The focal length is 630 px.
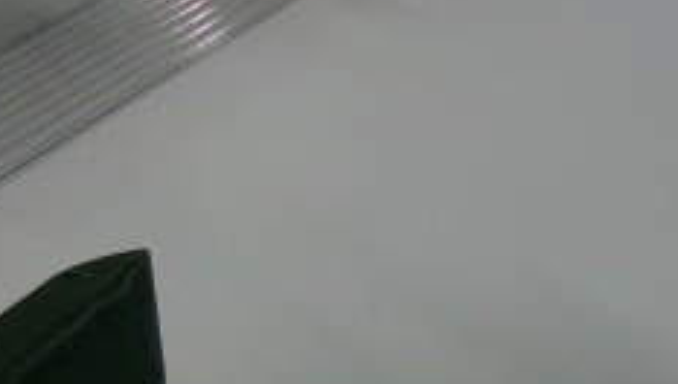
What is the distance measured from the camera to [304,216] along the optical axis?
23.2 centimetres

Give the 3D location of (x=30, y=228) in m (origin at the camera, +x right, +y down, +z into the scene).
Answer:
(-0.116, 0.014, 0.253)

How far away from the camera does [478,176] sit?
0.231m

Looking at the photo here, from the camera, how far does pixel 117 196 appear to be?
0.256 m

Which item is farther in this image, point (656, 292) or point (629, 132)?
point (629, 132)

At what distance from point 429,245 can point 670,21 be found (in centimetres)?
16.2

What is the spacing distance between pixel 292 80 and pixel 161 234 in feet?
0.305

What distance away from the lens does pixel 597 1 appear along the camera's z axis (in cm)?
29.1

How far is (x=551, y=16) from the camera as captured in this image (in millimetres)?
289

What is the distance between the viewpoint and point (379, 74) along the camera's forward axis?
281 millimetres

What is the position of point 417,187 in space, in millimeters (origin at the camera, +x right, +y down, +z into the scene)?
(29, -1, 232)

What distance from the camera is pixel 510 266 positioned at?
0.202m

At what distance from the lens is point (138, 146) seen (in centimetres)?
27.5

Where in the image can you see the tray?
(59, 59)

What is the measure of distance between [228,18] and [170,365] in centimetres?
19.0

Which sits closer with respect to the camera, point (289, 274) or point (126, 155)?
point (289, 274)

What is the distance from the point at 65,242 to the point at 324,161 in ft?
0.328

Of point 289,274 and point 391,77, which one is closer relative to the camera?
point 289,274
